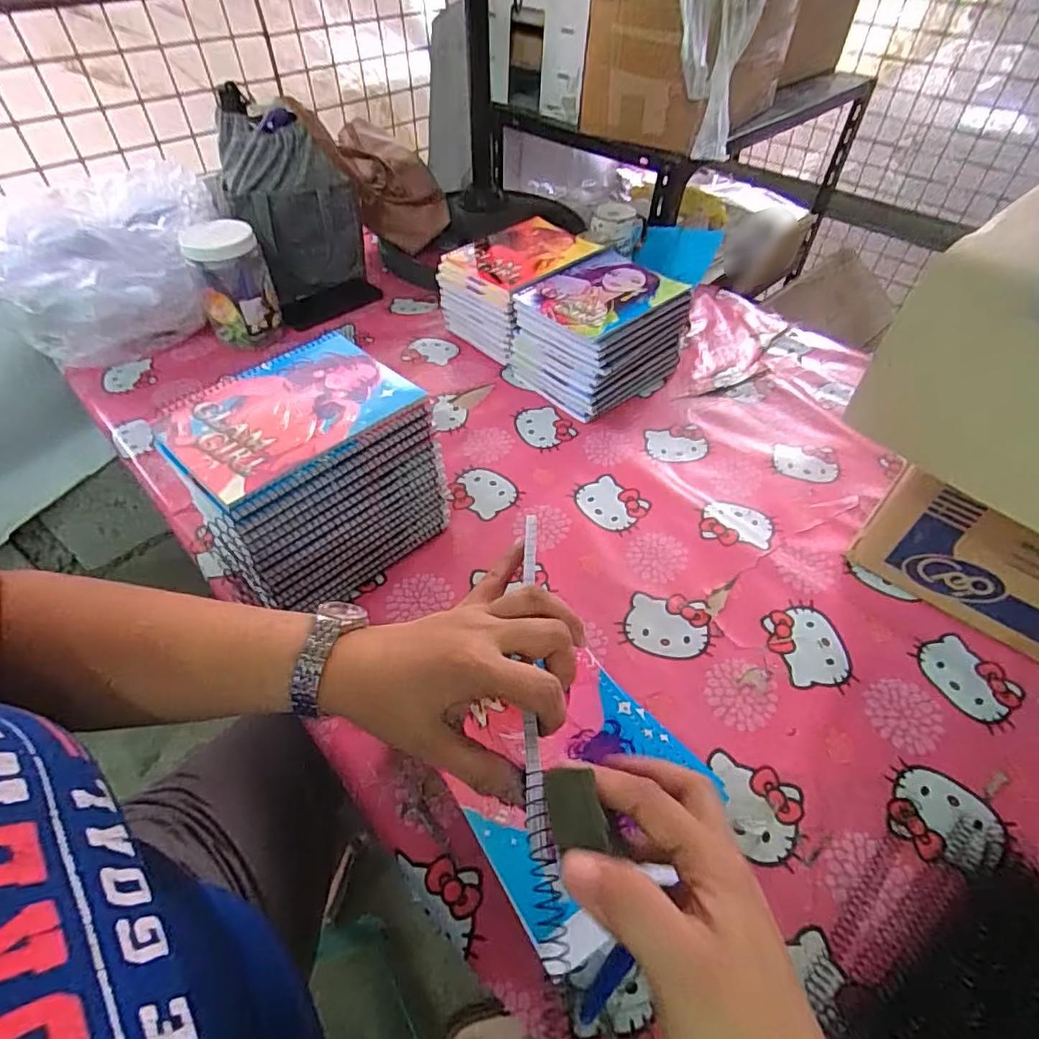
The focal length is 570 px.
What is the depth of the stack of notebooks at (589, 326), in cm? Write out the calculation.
Endpoints: (512, 337), (683, 337)
True size: about 23.8 cm
Apparent size = 683 - 512 = 171 px
Depth = focal length * true size / apparent size = 570 * 23.8 / 171 = 79.3 cm
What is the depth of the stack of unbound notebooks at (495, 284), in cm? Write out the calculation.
Endpoints: (547, 221), (454, 335)
True size: about 22.7 cm
Apparent size = sqrt((547 - 454)^2 + (335 - 221)^2) = 147 px
Depth = focal length * true size / apparent size = 570 * 22.7 / 147 = 88.0 cm
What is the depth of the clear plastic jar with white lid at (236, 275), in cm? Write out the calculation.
Endpoints: (209, 221), (257, 344)
True size: about 19.4 cm
Apparent size = sqrt((257 - 209)^2 + (344 - 221)^2) = 132 px
Depth = focal length * true size / apparent size = 570 * 19.4 / 132 = 83.8 cm
